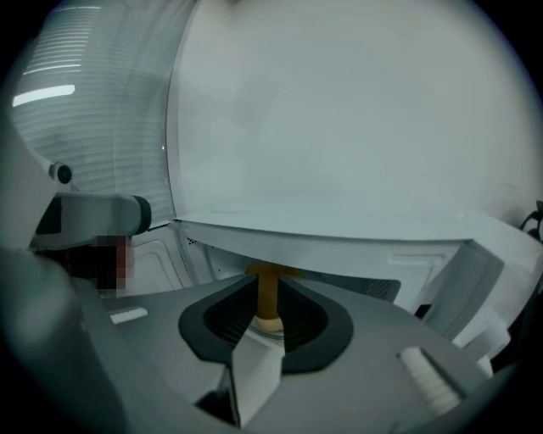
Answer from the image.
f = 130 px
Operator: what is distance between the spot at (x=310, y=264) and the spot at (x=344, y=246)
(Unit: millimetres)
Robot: 29 mm
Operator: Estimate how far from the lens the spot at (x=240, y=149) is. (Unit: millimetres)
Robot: 464 mm
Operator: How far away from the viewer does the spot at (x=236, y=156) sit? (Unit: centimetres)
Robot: 47.2 cm
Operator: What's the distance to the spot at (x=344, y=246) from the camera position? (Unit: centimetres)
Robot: 7.4 cm
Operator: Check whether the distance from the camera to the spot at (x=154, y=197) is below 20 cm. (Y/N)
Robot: N
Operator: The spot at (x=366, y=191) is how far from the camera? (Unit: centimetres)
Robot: 31.0 cm
